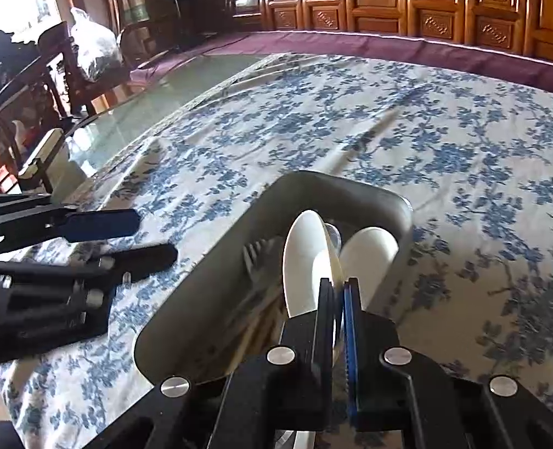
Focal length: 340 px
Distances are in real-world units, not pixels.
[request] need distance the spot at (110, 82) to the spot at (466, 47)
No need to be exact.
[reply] Roughly 164 cm.
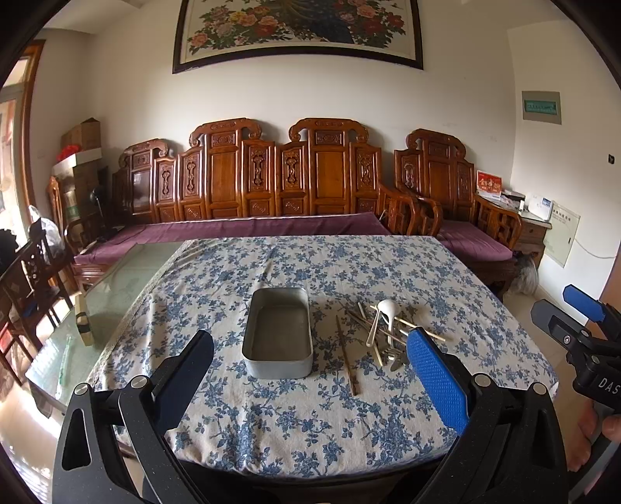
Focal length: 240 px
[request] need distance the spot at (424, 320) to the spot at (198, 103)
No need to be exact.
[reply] Roughly 180 cm.
